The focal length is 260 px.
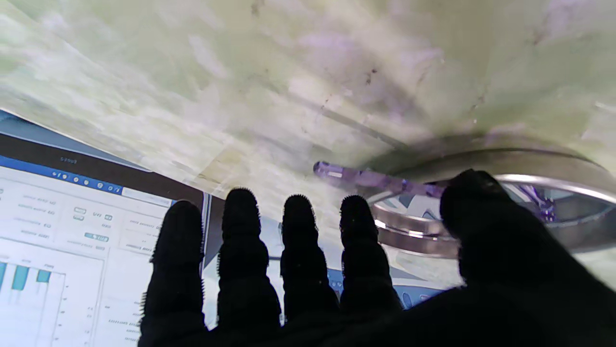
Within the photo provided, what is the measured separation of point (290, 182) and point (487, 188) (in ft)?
0.61

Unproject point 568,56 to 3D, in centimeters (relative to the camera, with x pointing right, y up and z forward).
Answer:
(8.5, 3.8, 8.3)

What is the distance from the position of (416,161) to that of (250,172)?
15.5 cm

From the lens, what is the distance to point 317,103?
139mm

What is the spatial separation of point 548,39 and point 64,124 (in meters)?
0.40

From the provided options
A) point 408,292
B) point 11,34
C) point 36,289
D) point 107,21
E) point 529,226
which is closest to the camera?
point 529,226

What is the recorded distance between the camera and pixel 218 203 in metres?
0.44

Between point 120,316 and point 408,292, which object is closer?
point 120,316

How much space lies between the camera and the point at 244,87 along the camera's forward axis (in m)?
0.14

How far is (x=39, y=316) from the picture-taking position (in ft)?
1.04

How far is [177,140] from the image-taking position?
235mm

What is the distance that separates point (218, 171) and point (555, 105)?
0.26 meters

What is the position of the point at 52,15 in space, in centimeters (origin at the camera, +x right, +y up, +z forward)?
(-13.1, 8.2, 13.3)

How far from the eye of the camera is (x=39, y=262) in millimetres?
330

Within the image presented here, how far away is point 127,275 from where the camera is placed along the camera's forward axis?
36.6 centimetres

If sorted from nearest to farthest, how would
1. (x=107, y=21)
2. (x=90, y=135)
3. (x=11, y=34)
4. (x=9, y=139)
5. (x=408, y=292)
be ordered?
(x=107, y=21), (x=11, y=34), (x=90, y=135), (x=9, y=139), (x=408, y=292)

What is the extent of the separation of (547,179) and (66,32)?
251mm

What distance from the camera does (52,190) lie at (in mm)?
354

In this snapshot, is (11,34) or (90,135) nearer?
(11,34)

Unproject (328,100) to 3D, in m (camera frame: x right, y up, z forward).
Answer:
(0.011, 0.037, 0.134)

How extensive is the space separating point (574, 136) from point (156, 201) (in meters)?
0.46

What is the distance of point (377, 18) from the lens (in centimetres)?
9.0

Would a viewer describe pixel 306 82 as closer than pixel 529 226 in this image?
No
